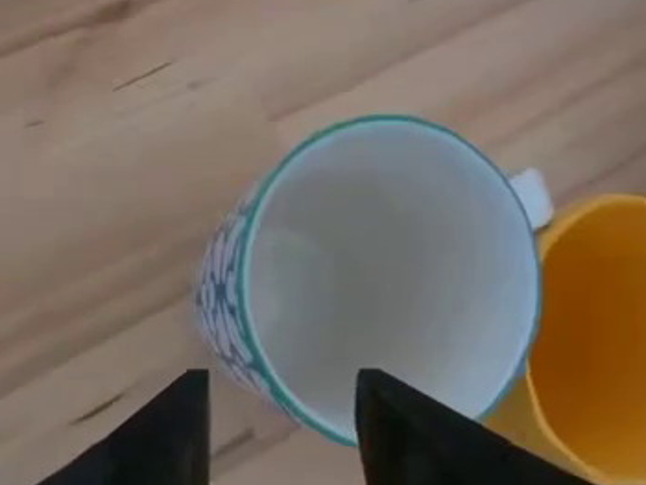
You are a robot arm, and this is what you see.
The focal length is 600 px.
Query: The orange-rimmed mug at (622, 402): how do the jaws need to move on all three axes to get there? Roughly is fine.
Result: right by 0.13 m, down by 0.05 m, forward by 0.09 m
